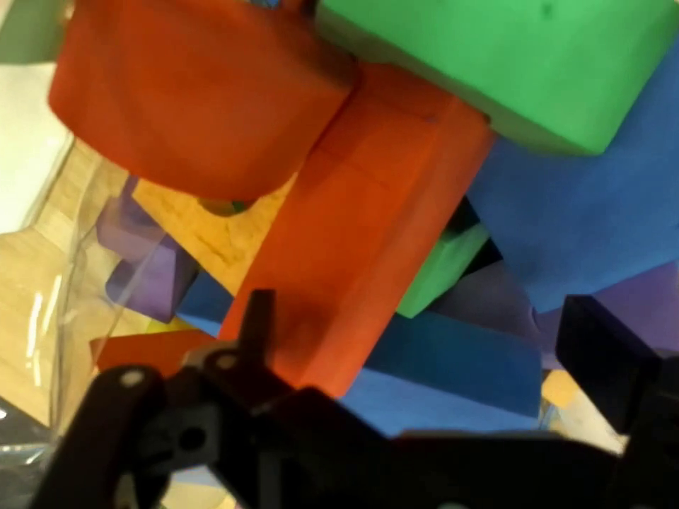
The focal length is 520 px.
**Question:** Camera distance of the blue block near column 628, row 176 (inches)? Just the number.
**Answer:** 6.3

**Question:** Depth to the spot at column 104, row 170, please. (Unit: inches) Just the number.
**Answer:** 13.5

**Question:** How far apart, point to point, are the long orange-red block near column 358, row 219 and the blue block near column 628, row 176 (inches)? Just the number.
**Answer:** 3.4

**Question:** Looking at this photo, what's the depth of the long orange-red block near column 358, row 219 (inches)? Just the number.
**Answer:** 5.7

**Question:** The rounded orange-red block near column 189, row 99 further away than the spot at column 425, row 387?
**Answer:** No

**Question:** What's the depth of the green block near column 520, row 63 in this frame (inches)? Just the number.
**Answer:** 4.6

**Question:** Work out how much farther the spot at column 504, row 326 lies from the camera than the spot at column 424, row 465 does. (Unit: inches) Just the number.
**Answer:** 5.5

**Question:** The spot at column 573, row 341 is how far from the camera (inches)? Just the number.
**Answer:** 6.0

